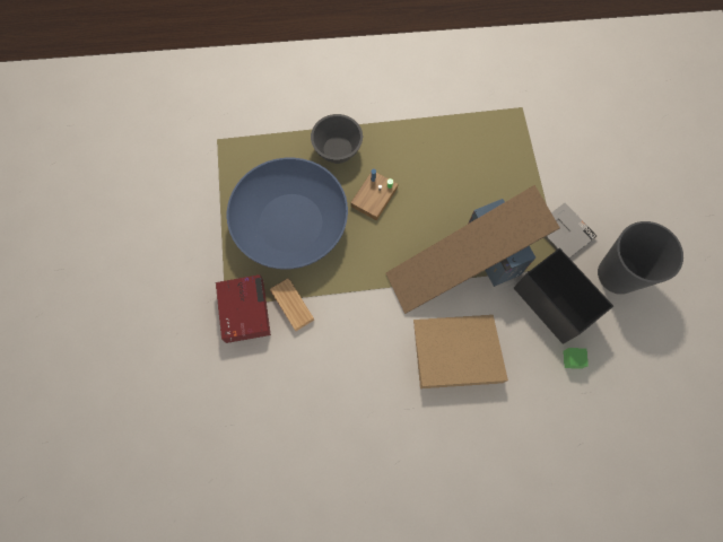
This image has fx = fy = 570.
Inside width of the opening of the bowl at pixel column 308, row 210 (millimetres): 176
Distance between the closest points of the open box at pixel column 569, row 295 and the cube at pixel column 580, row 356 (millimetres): 9
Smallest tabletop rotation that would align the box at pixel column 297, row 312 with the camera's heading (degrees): 33
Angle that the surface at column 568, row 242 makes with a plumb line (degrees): 90
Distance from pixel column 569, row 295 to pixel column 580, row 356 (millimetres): 99
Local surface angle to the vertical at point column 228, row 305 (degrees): 90
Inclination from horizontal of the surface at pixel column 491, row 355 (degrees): 16
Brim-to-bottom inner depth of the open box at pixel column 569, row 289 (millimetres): 67
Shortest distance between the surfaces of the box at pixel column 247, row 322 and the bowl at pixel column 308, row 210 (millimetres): 15
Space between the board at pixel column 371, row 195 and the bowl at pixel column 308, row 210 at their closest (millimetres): 21
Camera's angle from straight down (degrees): 18
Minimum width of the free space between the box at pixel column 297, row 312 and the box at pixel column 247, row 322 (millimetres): 9
